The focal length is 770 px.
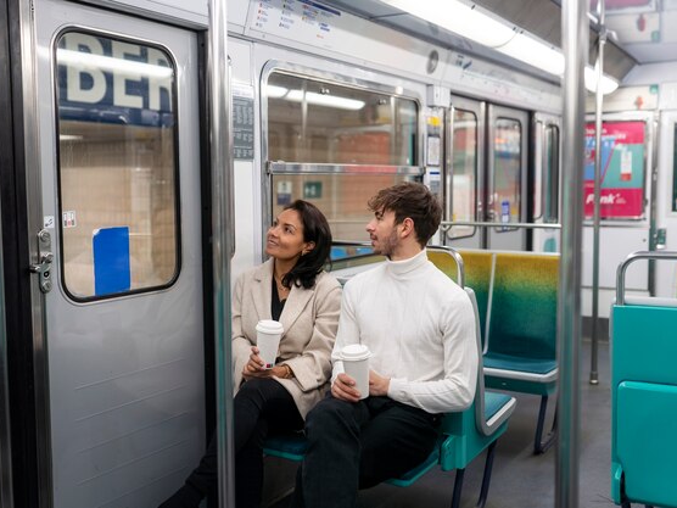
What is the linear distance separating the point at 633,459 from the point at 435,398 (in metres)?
0.70

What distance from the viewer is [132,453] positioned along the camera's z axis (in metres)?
3.13

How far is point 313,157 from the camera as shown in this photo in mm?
4616

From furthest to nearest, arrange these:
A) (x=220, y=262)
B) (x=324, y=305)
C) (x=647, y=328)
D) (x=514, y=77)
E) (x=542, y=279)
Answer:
(x=514, y=77) > (x=542, y=279) > (x=324, y=305) > (x=647, y=328) > (x=220, y=262)

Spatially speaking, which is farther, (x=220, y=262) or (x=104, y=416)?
(x=104, y=416)

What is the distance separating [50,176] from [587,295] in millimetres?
6360

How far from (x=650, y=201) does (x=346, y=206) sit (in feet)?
13.2

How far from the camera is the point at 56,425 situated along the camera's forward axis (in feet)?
9.13

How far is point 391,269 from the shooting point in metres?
3.00

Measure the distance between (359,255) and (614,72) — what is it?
13.2 ft

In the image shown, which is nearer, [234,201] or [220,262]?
[220,262]

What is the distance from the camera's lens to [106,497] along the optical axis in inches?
119

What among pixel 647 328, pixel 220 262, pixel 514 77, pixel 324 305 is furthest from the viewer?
pixel 514 77

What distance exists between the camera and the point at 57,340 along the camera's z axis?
278 centimetres

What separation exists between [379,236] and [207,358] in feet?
3.38

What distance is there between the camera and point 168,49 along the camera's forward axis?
3.17 m

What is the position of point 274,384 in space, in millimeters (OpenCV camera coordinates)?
(-253, 515, 3036)

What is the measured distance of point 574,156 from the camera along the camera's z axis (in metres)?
1.39

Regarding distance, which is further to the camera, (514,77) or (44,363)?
(514,77)

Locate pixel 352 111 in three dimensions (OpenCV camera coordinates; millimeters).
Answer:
(84, -853, 4607)

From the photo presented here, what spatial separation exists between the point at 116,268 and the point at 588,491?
2496 millimetres

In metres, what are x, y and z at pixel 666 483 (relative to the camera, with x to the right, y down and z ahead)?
(1.11, 0.77, 2.61)

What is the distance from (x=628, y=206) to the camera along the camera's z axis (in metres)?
7.64
